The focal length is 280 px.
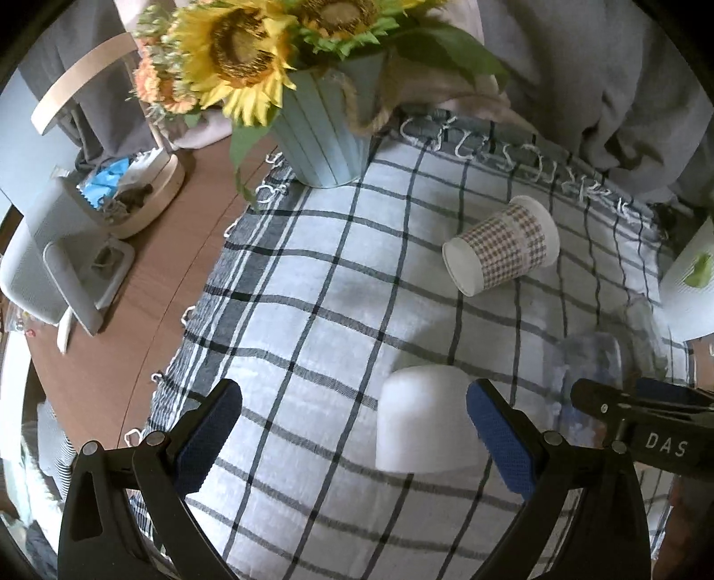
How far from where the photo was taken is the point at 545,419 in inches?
7.04

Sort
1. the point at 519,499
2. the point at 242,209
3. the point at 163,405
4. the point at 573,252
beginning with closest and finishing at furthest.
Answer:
1. the point at 519,499
2. the point at 163,405
3. the point at 573,252
4. the point at 242,209

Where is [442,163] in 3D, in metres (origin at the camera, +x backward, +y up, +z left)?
(-0.309, 0.179, -0.116)

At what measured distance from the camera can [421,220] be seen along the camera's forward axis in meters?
0.272

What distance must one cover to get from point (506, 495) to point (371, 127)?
1.165 ft

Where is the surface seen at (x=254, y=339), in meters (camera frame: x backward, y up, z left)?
(-0.232, -0.033, 0.088)

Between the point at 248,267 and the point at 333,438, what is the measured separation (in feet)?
0.597

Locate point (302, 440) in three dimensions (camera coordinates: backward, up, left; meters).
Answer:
(-0.195, -0.109, 0.040)

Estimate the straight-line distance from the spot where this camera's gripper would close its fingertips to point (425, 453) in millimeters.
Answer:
62

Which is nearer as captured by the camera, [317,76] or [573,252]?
[317,76]

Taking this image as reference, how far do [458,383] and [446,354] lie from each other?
6.3 centimetres

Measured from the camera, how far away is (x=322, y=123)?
20.8 centimetres

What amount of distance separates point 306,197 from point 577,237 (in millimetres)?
338

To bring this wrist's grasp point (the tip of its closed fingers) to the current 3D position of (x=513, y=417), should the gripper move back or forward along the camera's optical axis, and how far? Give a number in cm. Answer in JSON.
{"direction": "back", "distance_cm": 5.7}

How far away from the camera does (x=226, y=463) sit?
188 mm

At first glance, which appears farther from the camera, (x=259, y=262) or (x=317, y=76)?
(x=259, y=262)

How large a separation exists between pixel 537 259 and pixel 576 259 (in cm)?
11.0

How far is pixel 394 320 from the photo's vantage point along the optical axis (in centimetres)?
23.0

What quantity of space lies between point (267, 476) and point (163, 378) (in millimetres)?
147

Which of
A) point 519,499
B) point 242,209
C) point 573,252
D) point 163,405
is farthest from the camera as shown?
point 242,209

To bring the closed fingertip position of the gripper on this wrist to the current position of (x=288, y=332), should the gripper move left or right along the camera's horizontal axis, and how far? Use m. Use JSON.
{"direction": "left", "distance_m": 0.056}

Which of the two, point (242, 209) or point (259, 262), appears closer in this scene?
point (259, 262)

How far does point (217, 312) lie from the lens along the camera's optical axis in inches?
9.66

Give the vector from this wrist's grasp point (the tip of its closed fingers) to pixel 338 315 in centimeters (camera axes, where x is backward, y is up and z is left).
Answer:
(-10.5, 2.4, 1.3)

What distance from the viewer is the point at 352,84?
168 millimetres

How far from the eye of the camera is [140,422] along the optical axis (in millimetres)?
209

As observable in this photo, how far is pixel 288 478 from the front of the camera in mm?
182
